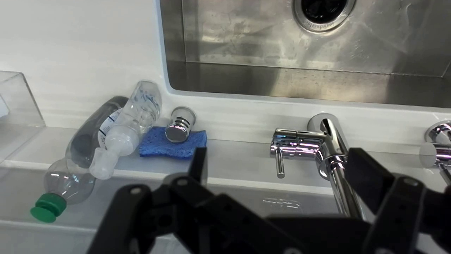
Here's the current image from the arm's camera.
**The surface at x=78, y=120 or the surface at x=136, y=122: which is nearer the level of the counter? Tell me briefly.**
The surface at x=78, y=120 is lower.

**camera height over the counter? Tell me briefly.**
The camera is at 40.1 cm.

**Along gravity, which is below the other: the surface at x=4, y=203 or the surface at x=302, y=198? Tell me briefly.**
The surface at x=302, y=198 is lower.

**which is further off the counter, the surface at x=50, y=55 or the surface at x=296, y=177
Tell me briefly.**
It's the surface at x=296, y=177.

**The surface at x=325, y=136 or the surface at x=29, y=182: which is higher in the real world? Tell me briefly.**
The surface at x=29, y=182 is higher.

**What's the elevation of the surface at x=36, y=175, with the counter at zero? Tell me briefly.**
It's 11.5 cm up.

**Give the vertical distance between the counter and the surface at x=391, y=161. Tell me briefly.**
It's 2.3 cm up.

